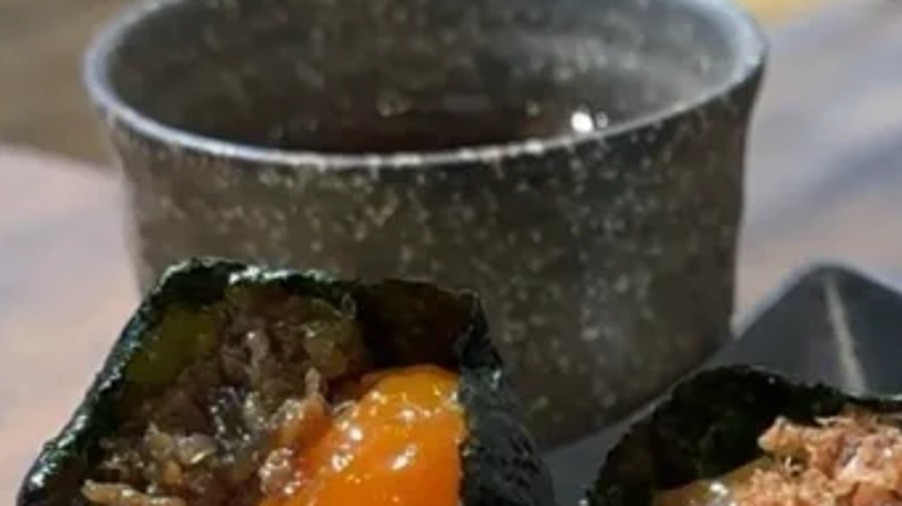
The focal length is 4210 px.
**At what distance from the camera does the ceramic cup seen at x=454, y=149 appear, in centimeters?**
50.1 centimeters

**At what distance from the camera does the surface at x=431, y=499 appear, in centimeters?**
38.4 centimeters

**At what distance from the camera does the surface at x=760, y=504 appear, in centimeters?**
37.8 centimeters

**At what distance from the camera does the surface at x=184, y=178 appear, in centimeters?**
46.2 centimeters

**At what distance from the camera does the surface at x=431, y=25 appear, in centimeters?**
50.5 centimeters

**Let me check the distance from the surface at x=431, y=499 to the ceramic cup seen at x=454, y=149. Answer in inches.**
5.0 inches

